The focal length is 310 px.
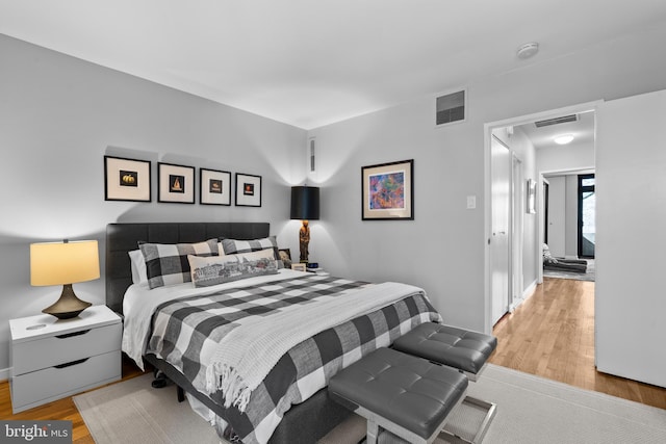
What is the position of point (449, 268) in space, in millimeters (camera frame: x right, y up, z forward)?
(1274, -514, 3428)

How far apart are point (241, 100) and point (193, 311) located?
2.64 meters

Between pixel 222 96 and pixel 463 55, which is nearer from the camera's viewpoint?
pixel 463 55

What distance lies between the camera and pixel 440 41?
2.52 meters

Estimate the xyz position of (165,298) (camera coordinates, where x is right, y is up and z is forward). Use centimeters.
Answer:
(-121, -56, 227)

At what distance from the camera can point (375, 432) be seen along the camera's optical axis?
1460 millimetres

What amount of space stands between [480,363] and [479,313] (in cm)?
155

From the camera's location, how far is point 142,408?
6.81 ft

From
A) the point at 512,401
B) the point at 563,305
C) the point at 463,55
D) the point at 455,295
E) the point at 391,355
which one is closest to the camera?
the point at 391,355

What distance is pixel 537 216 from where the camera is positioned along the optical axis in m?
5.87

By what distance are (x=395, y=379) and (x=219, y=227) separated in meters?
2.68

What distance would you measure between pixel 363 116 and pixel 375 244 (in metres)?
1.72

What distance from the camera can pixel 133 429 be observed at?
6.12 ft

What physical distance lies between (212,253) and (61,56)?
6.79 ft

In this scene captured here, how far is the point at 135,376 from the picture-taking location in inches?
98.4

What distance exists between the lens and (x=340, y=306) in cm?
204

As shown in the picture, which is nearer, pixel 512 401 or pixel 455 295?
pixel 512 401

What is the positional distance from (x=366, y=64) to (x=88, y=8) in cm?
213

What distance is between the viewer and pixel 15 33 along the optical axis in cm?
238

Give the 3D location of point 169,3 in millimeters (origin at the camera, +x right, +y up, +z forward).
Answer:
(-1086, 1448, 2068)

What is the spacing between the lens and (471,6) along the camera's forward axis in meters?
2.12

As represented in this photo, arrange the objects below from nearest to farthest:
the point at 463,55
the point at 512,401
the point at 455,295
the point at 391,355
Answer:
the point at 391,355 < the point at 512,401 < the point at 463,55 < the point at 455,295

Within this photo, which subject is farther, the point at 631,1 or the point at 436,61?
the point at 436,61
